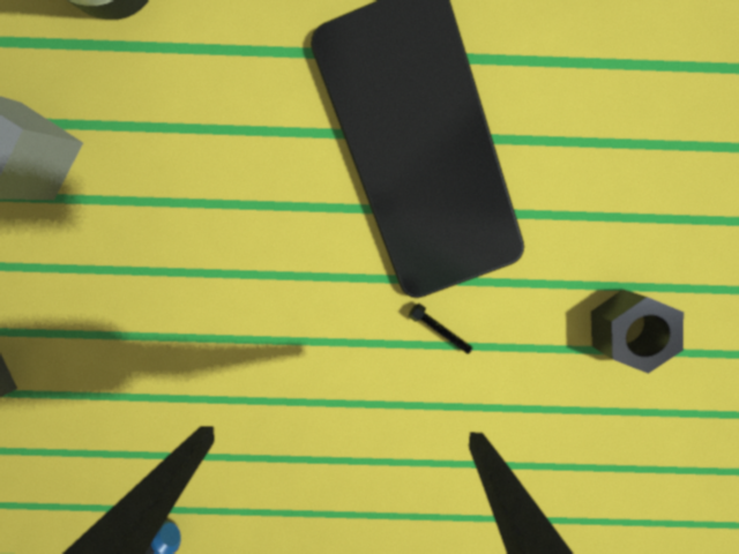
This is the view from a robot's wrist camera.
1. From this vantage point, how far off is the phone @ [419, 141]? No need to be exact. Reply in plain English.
The distance from the camera to the phone @ [419, 141] is 8 in.
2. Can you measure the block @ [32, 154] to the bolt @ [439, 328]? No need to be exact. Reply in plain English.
Measured point to point, the block @ [32, 154] and the bolt @ [439, 328] are 9 in apart.
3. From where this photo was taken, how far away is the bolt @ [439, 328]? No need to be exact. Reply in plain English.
The bolt @ [439, 328] is at a depth of 9 in.
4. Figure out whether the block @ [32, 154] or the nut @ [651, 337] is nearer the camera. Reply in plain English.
Between the nut @ [651, 337] and the block @ [32, 154], the one closer to the camera is the block.
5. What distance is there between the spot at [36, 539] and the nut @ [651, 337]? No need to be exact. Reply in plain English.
The Euclidean distance from the spot at [36, 539] to the nut @ [651, 337] measures 16 in.
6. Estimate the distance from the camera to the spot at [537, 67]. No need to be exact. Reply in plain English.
In camera coordinates, the spot at [537, 67] has a depth of 8 in.
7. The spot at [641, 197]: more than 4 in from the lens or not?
Yes
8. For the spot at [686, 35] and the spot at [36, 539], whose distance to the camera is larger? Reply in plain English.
Of the spot at [686, 35] and the spot at [36, 539], the one sitting further away is the spot at [36, 539].
